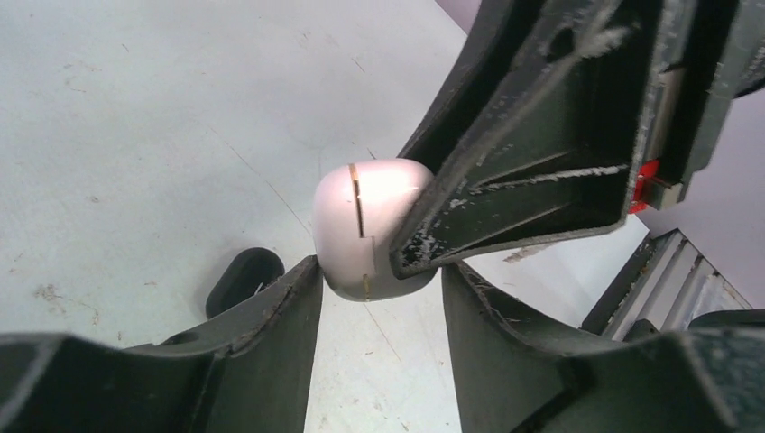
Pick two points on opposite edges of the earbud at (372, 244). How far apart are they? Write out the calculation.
Physical size ≈ 4.8 cm
Endpoints: (371, 161), (374, 299)
Size in pixels = sqrt((374 - 371)^2 + (299 - 161)^2) = 138 px
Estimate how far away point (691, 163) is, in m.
0.12
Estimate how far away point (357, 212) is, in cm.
12.0
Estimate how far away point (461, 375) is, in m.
0.11
